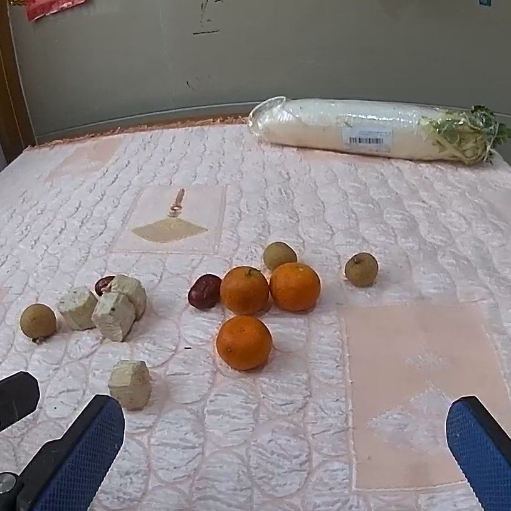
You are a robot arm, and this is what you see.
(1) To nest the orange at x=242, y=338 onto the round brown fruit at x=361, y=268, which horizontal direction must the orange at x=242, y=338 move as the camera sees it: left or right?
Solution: Right
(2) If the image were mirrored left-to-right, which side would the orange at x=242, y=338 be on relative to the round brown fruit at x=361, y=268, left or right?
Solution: Right
